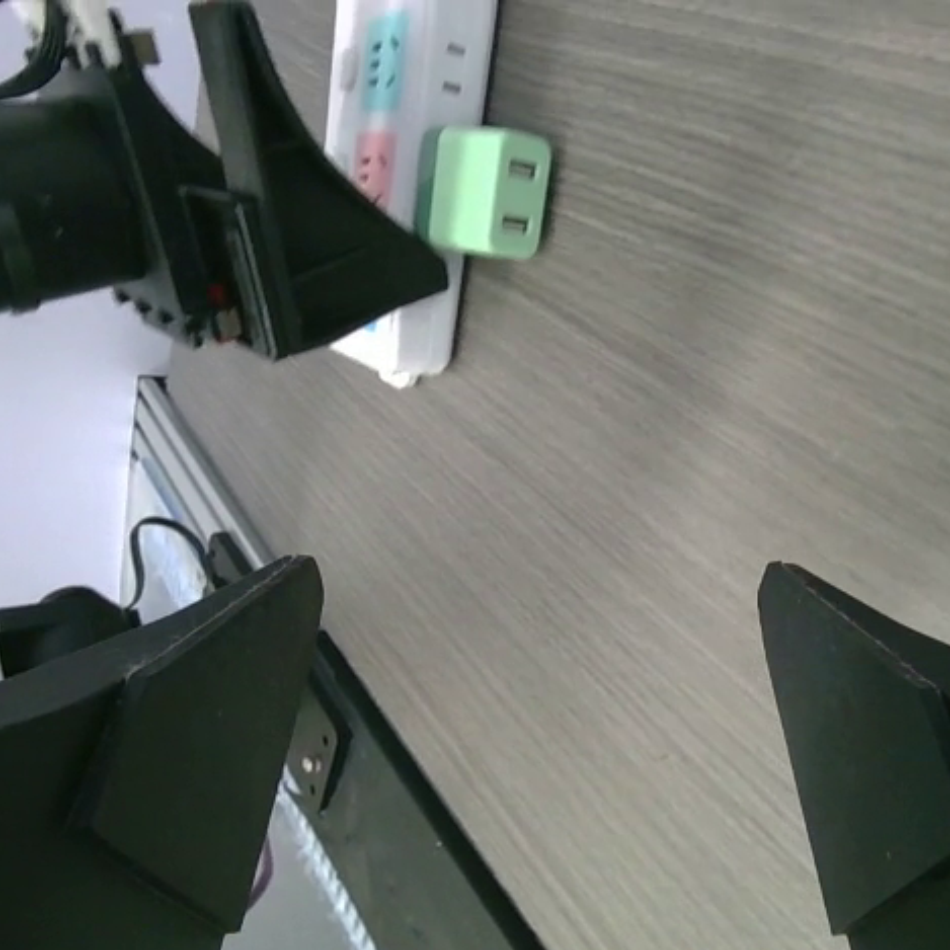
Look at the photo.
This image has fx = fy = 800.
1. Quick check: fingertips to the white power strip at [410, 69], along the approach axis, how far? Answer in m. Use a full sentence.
Only counting the approach direction, the white power strip at [410, 69] is forward of the fingertip plane by 0.218m.
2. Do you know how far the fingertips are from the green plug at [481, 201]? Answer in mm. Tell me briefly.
The green plug at [481, 201] lies roughly 163mm from the fingertips.
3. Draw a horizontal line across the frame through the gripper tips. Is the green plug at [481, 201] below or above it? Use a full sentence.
In the frame, the green plug at [481, 201] is above the gripper tips.
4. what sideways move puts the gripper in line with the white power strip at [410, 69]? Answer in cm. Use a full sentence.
Centering the tool tip on the white power strip at [410, 69] calls for a sideways translation of 4.9cm to the left.
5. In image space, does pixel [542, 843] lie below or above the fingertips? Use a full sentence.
In the frame, pixel [542, 843] is below the fingertips.
